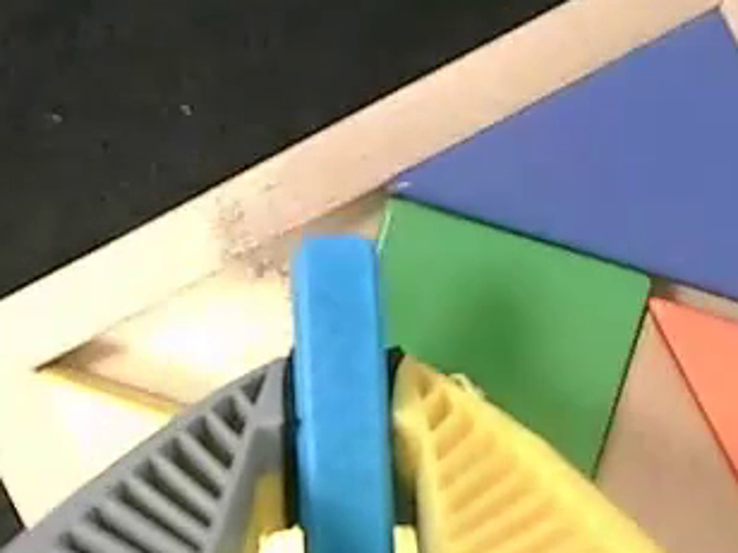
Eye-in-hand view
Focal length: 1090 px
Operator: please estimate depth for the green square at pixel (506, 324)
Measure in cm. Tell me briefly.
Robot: Maybe 14.3 centimeters.
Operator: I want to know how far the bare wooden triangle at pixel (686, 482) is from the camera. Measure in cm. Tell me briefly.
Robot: Depth: 14.3 centimeters.
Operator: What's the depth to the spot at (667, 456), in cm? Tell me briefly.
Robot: That's 14.3 centimeters.
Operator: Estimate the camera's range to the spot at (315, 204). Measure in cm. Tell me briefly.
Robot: Roughly 14.8 centimeters from the viewpoint.
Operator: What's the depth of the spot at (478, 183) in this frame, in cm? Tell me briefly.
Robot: 14.4 centimeters from the camera.
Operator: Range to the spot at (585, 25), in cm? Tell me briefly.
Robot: Close to 14.5 centimeters.
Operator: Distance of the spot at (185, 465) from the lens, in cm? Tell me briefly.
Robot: It's about 10.9 centimeters away.
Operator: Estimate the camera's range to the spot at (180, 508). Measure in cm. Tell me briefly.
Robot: Roughly 10.4 centimeters from the viewpoint.
